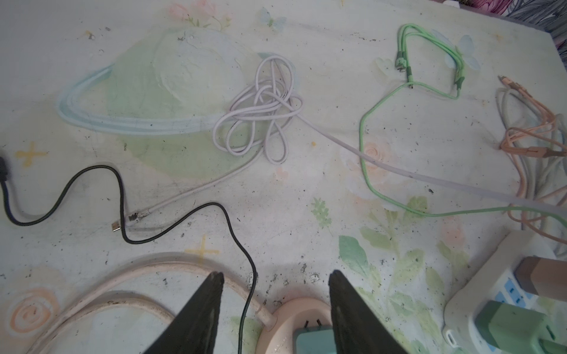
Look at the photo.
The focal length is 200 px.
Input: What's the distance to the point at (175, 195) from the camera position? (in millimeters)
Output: Approximately 212 millimeters.
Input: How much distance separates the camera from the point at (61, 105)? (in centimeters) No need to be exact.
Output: About 21 centimeters from the camera.
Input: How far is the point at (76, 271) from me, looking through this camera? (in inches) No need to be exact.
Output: Roughly 7 inches from the viewpoint.
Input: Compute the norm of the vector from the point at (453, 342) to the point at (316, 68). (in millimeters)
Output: Straight line: 373 millimeters.
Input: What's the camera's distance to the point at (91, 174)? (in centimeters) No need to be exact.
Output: About 20 centimeters from the camera.
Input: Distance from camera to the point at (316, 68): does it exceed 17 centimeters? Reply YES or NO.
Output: YES
